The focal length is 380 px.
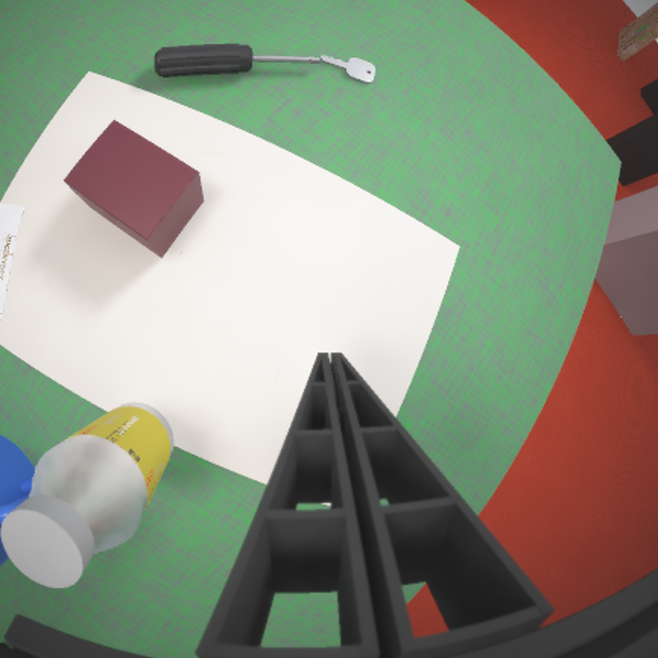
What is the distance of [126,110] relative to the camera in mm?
217

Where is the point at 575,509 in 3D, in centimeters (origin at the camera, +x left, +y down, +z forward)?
(-102.5, 76.0, 120.7)

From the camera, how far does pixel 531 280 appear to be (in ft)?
1.00

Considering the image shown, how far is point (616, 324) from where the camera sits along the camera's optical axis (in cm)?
127.5

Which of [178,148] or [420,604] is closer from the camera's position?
[178,148]

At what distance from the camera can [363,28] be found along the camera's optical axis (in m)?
0.27

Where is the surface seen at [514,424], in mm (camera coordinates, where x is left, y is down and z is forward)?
(-163, 86, 297)

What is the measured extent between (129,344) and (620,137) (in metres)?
1.95

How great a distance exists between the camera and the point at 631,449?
52.02 inches

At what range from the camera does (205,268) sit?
0.23 metres

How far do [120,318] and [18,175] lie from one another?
14.4cm

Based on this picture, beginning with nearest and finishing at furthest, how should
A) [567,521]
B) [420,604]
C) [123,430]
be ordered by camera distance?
[123,430]
[420,604]
[567,521]

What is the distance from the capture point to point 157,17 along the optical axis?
221mm

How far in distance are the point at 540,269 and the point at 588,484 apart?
146.7 cm

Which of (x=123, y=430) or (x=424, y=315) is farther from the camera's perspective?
(x=424, y=315)

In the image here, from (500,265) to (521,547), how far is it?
1.35m

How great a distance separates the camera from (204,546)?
0.749 feet

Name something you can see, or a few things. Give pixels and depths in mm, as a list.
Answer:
- key (353,69): 262 mm
- screwdriver (215,60): 216 mm
- box (137,187): 176 mm
- bottle (88,494): 104 mm
